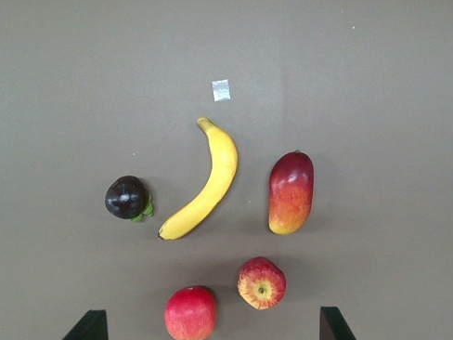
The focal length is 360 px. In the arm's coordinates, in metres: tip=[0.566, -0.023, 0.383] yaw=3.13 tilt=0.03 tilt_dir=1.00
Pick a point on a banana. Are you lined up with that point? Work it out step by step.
Banana: pixel (187, 218)
Going straight down, the gripper lands at: (235, 193)
Error right in the image ≈ -0.071 m
Error up in the image ≈ -0.032 m
Image right, in the arm's axes = (cos(yaw), sin(yaw)) = (cos(3.13), sin(3.13)) = (-1.000, 0.012)
Image up, in the arm's axes = (-sin(yaw), cos(yaw)) = (-0.012, -1.000)
Move = error right * image right + error up * image up = -0.071 * (-1.000, 0.012) + (-0.032) * (-0.012, -1.000) = (0.071, 0.031) m
Target = tip + move = (0.566, -0.023) + (0.071, 0.031) = (0.637, 0.008) m
Distance to move = sqrt(0.071^2 + 0.031^2) = 0.077 m
Lined up (within 0.02 m)? 0.077 >= 0.02, so no
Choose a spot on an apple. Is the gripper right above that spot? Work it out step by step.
Apple: pixel (261, 281)
Going straight down, the gripper lands at: (235, 193)
Error right in the image ≈ 0.035 m
Error up in the image ≈ -0.116 m
Image right, in the arm's axes = (cos(yaw), sin(yaw)) = (cos(3.13), sin(3.13)) = (-1.000, 0.012)
Image up, in the arm's axes = (-sin(yaw), cos(yaw)) = (-0.012, -1.000)
Move = error right * image right + error up * image up = 0.035 * (-1.000, 0.012) + (-0.116) * (-0.012, -1.000) = (-0.034, 0.116) m
Target = tip + move = (0.566, -0.023) + (-0.034, 0.116) = (0.532, 0.093) m
Distance to move = sqrt((-0.034)^2 + 0.116^2) = 0.121 m
Lined up (within 0.02 m)? 0.121 >= 0.02, so no
